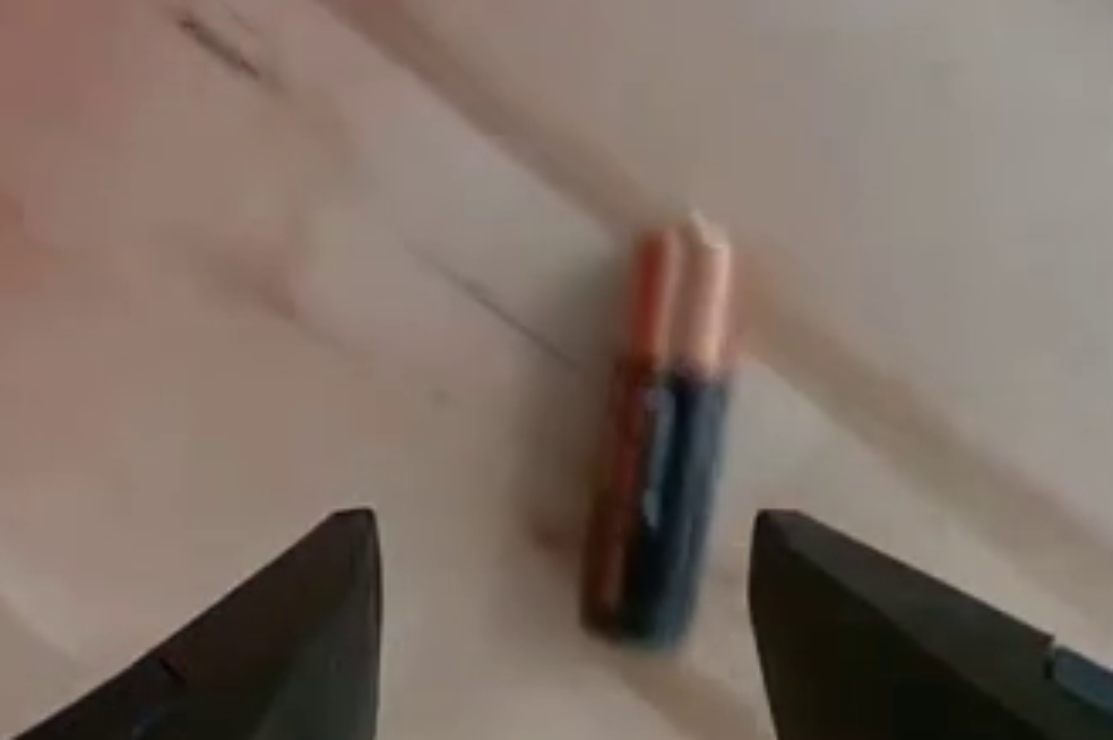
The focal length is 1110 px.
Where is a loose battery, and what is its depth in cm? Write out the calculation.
Position in the image: (656, 436)
Endpoints: (628, 646), (701, 214)
Size in the image = √((701 − 628)² + (646 − 214)²) = 438 px
Physical size ≈ 5.3 cm
Distance from the camera = focal length × physical size / size in the image = 1110 × 5.3 / 438 = 13.4 cm
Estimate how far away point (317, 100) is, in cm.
13.2
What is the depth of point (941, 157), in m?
0.13
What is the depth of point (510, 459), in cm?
13.5
